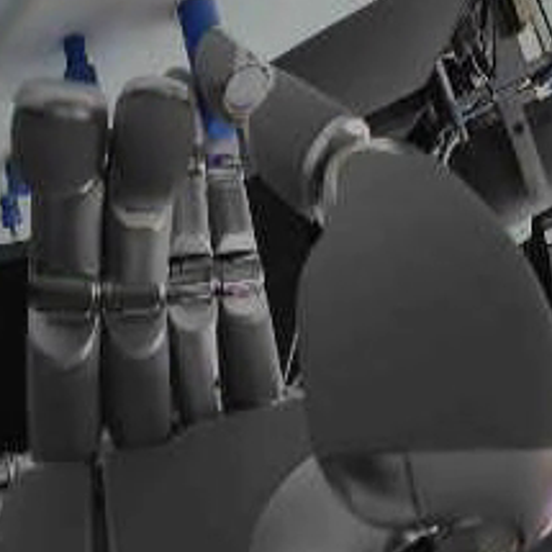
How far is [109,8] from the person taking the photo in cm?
9.9

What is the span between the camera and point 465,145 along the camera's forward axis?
1.149 m

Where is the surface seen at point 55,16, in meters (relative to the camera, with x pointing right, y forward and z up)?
(-0.076, 0.088, 0.067)

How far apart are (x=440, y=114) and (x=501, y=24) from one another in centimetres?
39.8

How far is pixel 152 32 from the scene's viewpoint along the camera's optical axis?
12.4cm

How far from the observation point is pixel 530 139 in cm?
97.6

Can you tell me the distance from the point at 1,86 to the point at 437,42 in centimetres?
40.1

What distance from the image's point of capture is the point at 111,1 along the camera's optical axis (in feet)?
0.314

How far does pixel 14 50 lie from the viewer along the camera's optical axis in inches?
3.59

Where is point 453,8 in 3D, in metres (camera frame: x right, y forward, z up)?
(0.164, 0.248, 0.189)

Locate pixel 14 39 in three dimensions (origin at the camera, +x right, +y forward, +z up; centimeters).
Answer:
(-9.3, 8.7, 6.2)

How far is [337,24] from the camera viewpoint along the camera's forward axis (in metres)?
0.202

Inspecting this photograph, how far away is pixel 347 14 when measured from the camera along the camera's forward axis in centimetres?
18.9

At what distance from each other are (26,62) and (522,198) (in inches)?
55.49

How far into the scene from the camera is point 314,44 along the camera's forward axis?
219 mm
